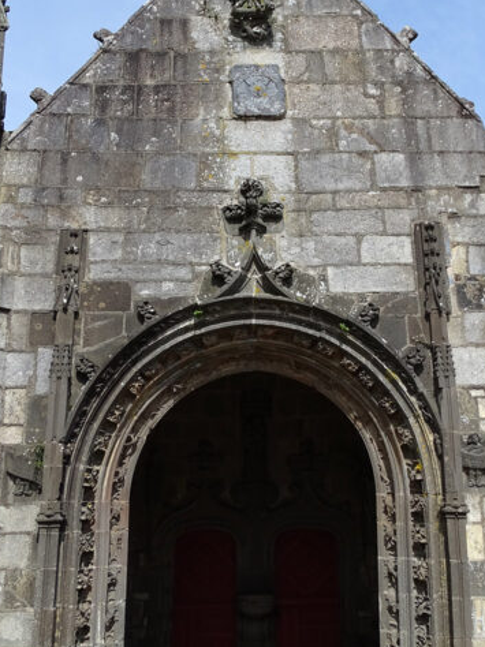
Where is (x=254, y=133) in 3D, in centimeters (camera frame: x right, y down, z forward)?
(13, -198, 867)

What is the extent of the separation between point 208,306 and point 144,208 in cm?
125

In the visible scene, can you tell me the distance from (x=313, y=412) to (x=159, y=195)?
4.31 metres

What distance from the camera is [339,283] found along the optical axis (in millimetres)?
8241

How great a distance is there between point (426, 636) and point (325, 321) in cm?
293

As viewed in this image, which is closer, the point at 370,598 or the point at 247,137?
the point at 247,137

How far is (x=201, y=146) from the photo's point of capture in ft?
28.3

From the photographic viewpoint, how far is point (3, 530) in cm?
766

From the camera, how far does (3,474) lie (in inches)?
306

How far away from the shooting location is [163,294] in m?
8.22

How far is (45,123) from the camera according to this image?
8.71 metres

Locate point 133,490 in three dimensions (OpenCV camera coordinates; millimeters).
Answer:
(-1414, 2158, 11172)

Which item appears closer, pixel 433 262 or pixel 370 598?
pixel 433 262

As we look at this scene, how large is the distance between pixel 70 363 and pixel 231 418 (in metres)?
3.97

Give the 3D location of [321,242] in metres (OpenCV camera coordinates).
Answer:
(0.79, -0.81, 8.36)

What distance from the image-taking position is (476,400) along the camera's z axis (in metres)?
7.90

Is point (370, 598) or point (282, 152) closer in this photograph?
point (282, 152)

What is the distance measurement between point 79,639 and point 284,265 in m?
3.83

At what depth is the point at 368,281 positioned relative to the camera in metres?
8.23

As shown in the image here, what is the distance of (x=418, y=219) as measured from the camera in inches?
331

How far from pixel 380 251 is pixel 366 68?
2.09 meters
